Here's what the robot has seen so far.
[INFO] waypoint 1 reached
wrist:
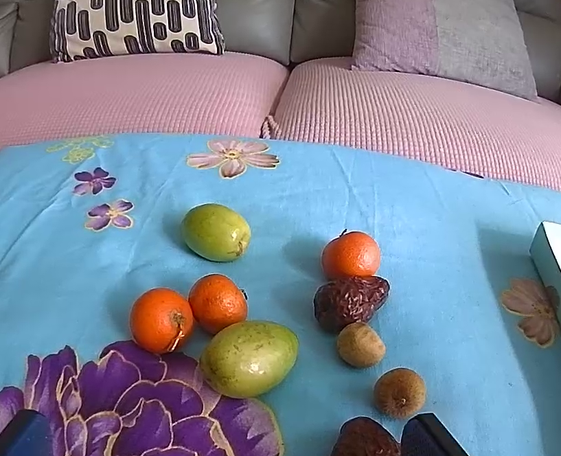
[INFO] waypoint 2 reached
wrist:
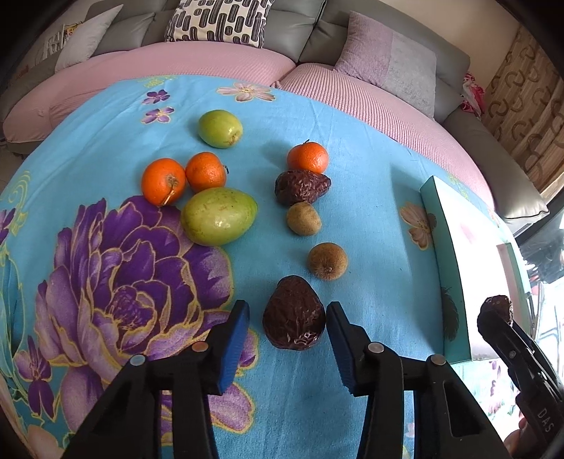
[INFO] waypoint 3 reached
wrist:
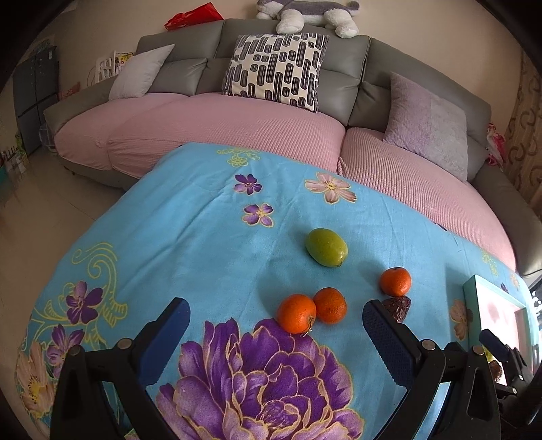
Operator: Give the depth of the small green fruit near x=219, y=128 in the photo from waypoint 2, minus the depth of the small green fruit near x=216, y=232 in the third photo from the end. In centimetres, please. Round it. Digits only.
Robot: -10
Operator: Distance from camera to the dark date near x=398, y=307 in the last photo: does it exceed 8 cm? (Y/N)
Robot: Y
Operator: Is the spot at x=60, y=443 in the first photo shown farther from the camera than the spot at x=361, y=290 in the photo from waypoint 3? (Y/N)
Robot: N
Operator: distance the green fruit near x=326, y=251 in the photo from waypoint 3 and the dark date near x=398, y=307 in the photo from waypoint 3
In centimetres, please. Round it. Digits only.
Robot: 10
